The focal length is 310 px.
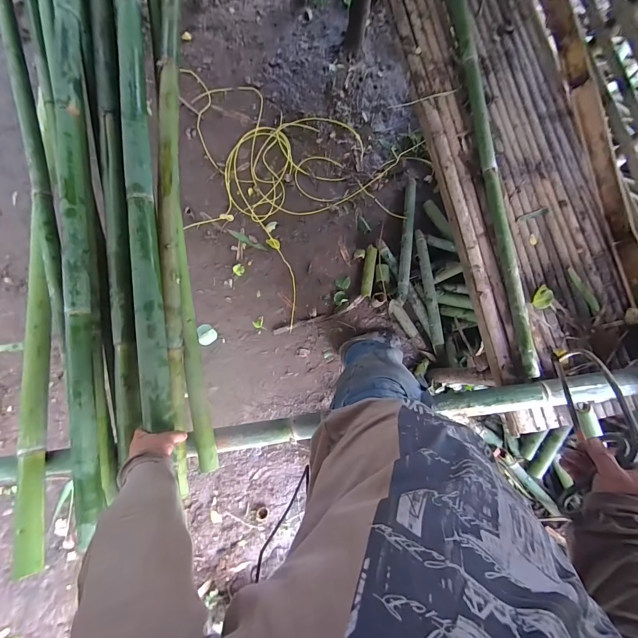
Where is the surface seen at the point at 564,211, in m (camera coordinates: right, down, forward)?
(0.687, -0.301, 0.869)

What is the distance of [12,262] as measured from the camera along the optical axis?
4.089 feet

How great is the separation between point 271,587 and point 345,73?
1.85m

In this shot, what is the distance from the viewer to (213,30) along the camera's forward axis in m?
1.48

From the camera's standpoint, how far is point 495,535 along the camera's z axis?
0.911ft

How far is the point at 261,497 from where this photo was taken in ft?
4.09

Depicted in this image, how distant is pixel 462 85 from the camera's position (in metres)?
0.91

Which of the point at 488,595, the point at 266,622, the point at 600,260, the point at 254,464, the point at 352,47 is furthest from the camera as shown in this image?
the point at 352,47

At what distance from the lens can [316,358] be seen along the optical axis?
135.7 centimetres

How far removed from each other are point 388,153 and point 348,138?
20.1 centimetres

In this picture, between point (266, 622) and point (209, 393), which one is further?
point (209, 393)

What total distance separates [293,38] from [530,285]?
1.59 m

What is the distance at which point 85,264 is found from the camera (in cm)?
73.3

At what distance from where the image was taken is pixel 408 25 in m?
0.94

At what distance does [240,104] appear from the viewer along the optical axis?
1.44 meters

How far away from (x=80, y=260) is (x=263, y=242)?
76.7cm

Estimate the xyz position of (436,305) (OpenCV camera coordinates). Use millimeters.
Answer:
(500, -58, 1323)

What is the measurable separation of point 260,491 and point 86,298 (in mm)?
963

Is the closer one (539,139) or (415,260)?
(539,139)

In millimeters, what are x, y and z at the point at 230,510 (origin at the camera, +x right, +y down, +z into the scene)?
(-348, 755, 1218)

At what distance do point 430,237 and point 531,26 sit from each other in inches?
27.47

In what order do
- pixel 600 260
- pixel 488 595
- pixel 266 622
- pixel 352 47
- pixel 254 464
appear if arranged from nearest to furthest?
pixel 266 622
pixel 488 595
pixel 600 260
pixel 254 464
pixel 352 47

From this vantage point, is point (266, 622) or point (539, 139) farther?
point (539, 139)
